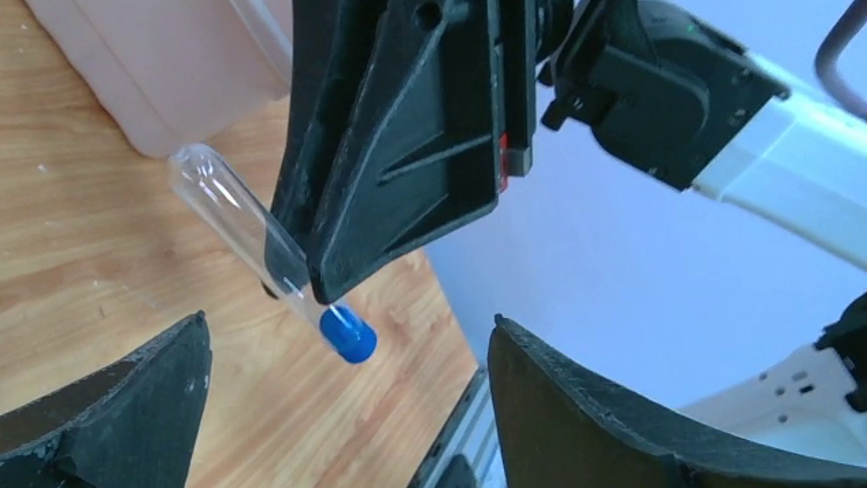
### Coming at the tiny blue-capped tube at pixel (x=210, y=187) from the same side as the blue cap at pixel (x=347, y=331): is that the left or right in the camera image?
right

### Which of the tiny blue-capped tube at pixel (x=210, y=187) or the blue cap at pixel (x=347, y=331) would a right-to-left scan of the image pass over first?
the blue cap

